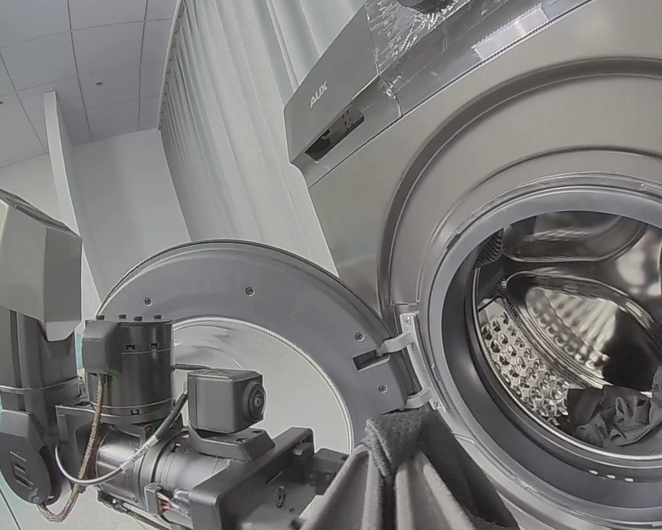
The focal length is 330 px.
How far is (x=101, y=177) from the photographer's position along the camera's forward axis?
382.4 cm

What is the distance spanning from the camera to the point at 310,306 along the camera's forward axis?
0.36 metres

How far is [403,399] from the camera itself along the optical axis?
1.170ft

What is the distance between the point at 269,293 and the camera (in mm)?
363

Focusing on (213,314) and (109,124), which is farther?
(109,124)

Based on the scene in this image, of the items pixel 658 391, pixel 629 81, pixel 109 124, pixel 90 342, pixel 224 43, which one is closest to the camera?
pixel 629 81

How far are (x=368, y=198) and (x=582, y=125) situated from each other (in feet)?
0.71

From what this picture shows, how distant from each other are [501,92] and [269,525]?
27.8 centimetres

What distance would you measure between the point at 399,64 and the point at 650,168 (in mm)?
196

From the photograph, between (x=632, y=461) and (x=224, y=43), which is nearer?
(x=632, y=461)

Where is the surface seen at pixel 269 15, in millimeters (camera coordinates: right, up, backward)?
(-306, 1114, -1298)

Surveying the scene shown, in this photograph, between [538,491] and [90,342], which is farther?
[538,491]

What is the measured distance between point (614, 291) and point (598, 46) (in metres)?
0.41

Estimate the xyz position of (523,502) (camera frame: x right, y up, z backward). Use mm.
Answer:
(218, -283, -298)

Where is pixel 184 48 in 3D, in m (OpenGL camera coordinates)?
(-1.346, 1.890, -2.562)

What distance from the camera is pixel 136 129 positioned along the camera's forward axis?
410.1cm

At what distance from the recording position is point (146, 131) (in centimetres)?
419.6

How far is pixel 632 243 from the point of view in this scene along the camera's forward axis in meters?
0.34

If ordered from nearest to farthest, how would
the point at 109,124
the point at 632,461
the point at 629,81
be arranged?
the point at 629,81 → the point at 632,461 → the point at 109,124

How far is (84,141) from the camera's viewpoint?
3.76 metres

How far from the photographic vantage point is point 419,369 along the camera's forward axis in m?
0.38

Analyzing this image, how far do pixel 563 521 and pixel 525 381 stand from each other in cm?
26.3

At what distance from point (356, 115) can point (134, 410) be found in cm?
30.4
